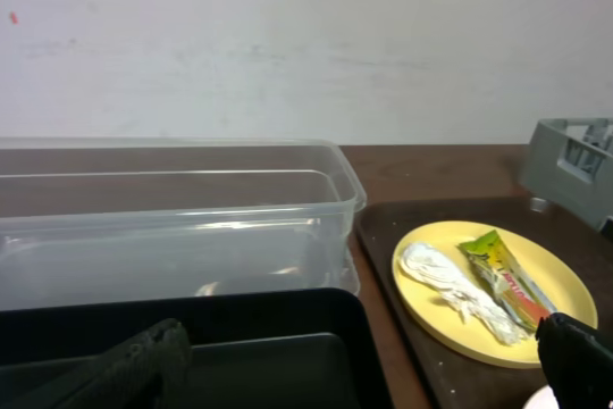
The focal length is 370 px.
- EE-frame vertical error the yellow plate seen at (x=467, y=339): down: 160 millimeters
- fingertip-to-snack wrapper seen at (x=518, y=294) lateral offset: right: 148 millimeters
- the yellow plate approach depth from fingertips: 153 millimeters
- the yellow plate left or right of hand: right
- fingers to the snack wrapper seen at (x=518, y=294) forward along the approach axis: 202 millimeters
